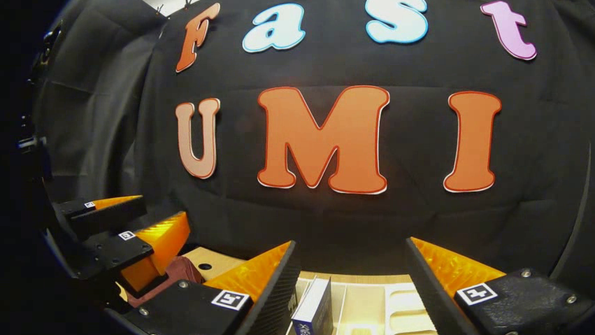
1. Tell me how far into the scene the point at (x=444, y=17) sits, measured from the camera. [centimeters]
39.1 cm.
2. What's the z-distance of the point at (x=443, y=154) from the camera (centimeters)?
43.7 cm.
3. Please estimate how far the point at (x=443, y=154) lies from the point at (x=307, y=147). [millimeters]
336 mm.
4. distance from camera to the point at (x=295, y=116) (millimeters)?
565 mm.
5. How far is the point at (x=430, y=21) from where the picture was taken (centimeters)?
41.0 cm.
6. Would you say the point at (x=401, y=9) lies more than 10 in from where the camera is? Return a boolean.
True
